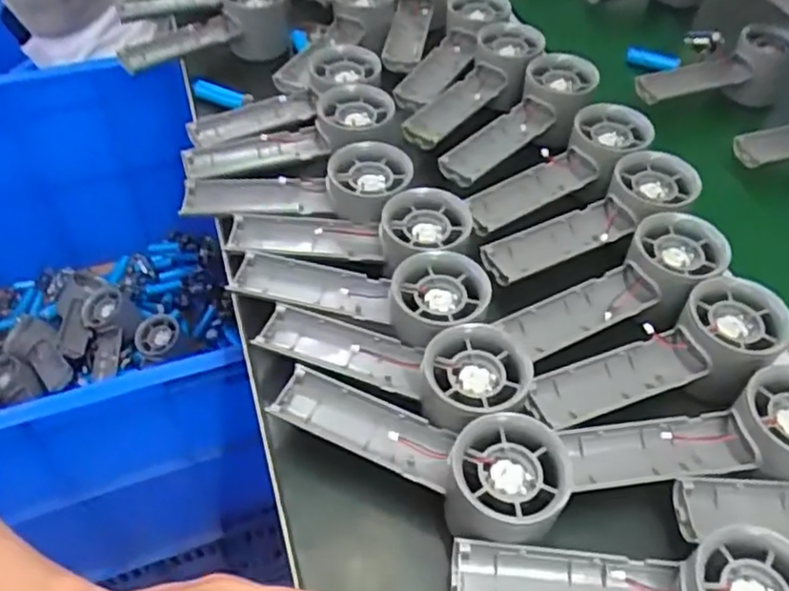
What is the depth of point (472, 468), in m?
0.332
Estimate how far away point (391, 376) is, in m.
0.375
